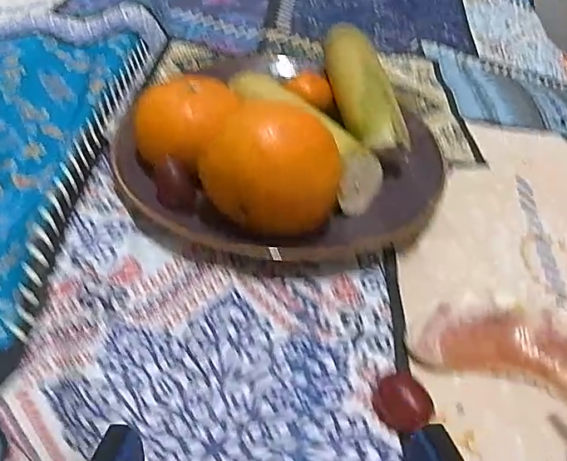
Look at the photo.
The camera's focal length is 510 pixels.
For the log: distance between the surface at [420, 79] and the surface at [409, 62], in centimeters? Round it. 3
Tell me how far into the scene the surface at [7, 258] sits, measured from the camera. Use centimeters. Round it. 23
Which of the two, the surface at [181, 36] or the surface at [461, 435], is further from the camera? surface at [181, 36]
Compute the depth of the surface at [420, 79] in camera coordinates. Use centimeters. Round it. 43
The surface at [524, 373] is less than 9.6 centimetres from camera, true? no
